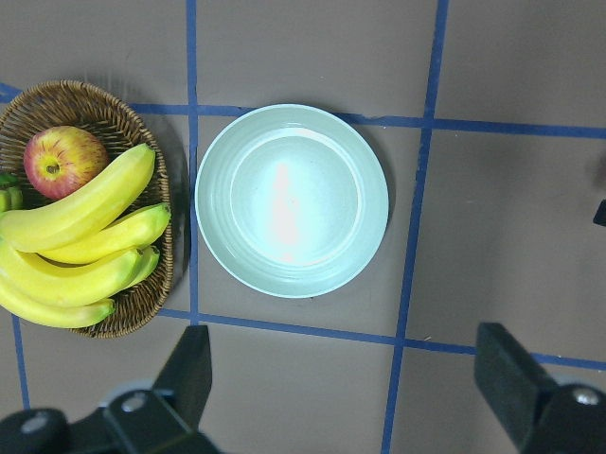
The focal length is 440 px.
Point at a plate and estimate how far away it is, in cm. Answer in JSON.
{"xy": [291, 189], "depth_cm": 45.5}
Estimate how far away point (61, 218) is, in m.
0.411
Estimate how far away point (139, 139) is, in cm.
44.9
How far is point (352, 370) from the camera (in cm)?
50.6
